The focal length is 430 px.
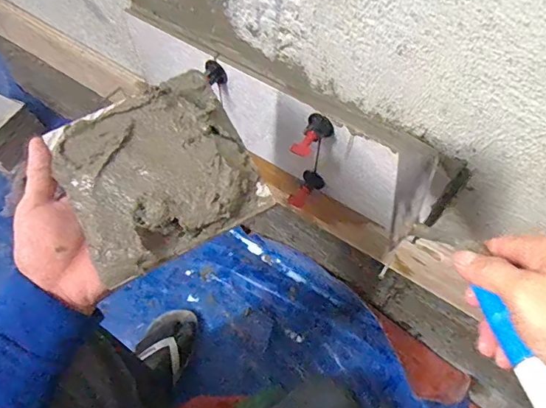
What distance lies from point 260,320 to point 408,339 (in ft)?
0.980

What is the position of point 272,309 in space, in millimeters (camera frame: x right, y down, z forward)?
(-1, 221, 894)

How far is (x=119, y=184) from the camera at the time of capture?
13.64 inches

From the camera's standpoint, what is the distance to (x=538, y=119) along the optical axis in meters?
0.345

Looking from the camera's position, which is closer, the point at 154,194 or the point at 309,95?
the point at 154,194

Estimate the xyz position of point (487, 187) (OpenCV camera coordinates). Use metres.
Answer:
(0.220, -0.017, 0.438)

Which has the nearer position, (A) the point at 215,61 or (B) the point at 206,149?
(B) the point at 206,149

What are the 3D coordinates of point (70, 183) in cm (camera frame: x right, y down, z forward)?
(-16.3, -1.6, 34.9)

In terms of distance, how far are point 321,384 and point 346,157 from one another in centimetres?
51.7

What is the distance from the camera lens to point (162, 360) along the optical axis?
0.833m

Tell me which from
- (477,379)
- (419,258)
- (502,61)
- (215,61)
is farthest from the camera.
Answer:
(477,379)

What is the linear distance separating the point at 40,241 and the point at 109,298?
62.4cm

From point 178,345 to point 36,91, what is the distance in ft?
2.736

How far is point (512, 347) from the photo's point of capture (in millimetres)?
265

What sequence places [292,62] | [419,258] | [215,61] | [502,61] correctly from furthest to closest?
[419,258], [215,61], [292,62], [502,61]

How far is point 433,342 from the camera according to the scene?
821 millimetres

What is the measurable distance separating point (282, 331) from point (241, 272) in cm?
15.1

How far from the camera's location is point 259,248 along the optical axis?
0.983 metres

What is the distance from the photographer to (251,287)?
90.8 cm

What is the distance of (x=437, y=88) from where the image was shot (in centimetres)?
38.0

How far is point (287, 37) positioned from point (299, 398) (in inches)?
25.98

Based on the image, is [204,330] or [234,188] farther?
[204,330]

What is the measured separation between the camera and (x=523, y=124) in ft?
1.164
